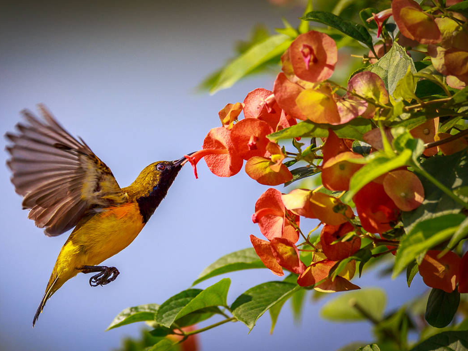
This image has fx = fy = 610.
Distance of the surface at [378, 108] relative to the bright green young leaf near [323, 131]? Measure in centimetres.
2.8 centimetres.

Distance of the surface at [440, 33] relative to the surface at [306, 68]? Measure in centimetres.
7.1 centimetres.

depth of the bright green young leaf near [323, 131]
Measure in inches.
11.6 inches.

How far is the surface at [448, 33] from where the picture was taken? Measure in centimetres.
29.9 centimetres.

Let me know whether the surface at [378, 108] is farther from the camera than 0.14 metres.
Yes.

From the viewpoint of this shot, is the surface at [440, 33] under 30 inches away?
Yes.

